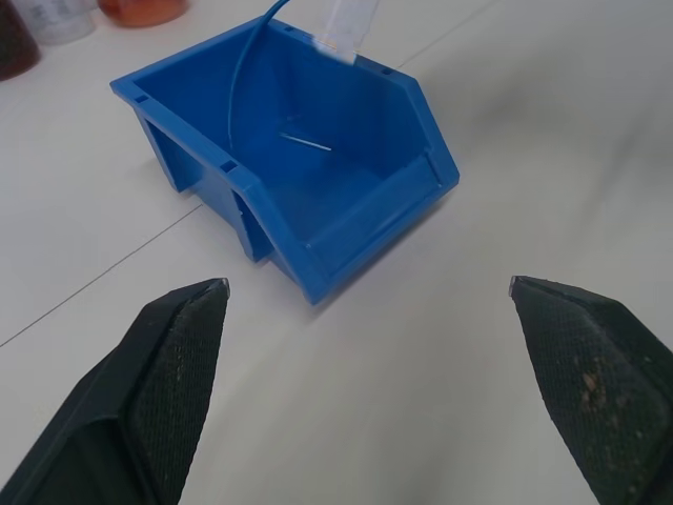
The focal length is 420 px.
How much distance separates the camera from the surface at column 181, row 362? No need to be exact. -> 7 cm
Give me the range from the camera to the bin seen at column 317, row 247. No need to be exact. If something is missing from the image, reply NOT_FOUND. -> 21 cm
